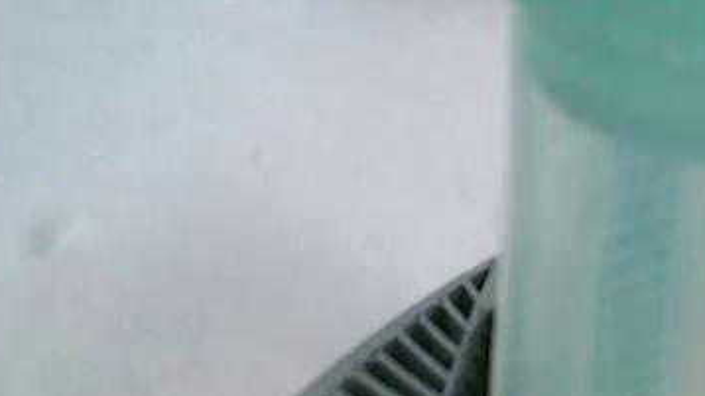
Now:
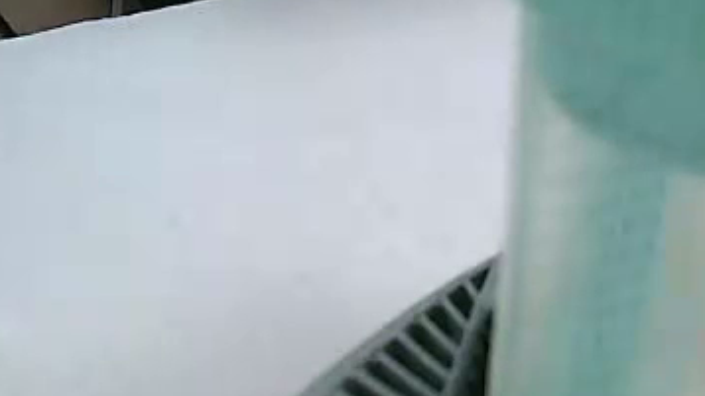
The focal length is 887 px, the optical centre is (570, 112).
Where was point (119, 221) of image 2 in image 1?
[201, 147]
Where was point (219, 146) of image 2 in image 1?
[307, 93]
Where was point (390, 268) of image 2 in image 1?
[458, 247]
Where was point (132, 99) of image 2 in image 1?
[230, 31]
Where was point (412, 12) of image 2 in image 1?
[511, 0]
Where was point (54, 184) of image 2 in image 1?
[144, 98]
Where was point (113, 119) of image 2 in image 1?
[208, 46]
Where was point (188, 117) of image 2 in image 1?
[281, 59]
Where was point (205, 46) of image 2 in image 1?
out of view
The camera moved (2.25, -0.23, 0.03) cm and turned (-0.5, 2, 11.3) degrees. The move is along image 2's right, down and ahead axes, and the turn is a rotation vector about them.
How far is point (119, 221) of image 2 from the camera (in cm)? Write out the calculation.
Match in image 1: (201, 147)
Lens distortion: small
Without the rotation = (201, 147) rotated by (0.5, -2, -11.3) degrees = (178, 215)
Parallax in x = 178 - 119 = 59 px
Pixels from centre = 178 - 570 = -392 px
Depth = (focal length × move right - pixels from centre × move ahead) / parallax = (887 × 2.25 - (-392) × 0.03) / 59 = (1995.75 - (-11.76)) / 59 = 2007.51 / 59 = 34.0 cm
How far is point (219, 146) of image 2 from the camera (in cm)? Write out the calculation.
Match in image 1: (307, 93)
Lens distortion: small
Without the rotation = (307, 93) rotated by (0.5, -2, -11.3) degrees = (274, 141)
Parallax in x = 274 - 219 = 55 px
Pixels from centre = 274 - 570 = -296 px
Depth = (focal length × move right - pixels from centre × move ahead) / parallax = (887 × 2.25 - (-296) × 0.03) / 55 = (1995.75 - (-8.88)) / 55 = 2004.63 / 55 = 36.4 cm
